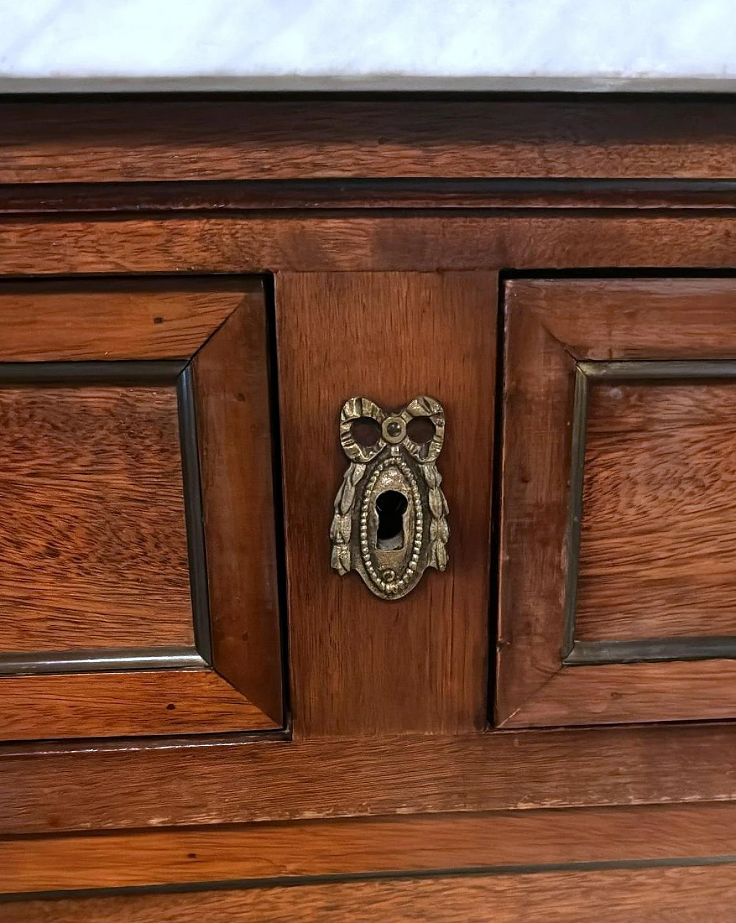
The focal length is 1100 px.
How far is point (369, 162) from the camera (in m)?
0.282
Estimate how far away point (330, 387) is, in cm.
29.7
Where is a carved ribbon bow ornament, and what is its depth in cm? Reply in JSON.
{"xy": [391, 498], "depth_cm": 31.3}
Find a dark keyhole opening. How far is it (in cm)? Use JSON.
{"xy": [390, 520], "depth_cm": 31.4}
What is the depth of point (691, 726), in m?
0.327
